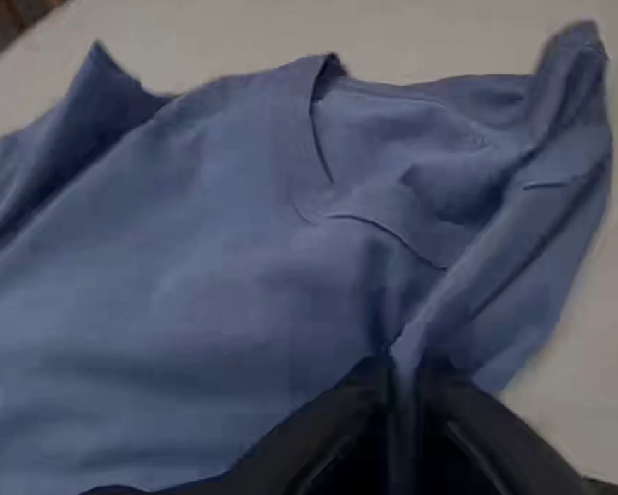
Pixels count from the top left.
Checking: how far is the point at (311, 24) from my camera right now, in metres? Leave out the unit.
0.228
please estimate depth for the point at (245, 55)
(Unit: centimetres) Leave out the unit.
22.4
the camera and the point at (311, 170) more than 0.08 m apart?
Yes
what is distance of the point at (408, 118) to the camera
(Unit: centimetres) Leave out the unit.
16.4
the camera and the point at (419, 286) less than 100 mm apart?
No
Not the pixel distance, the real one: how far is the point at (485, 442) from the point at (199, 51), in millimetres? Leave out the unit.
263
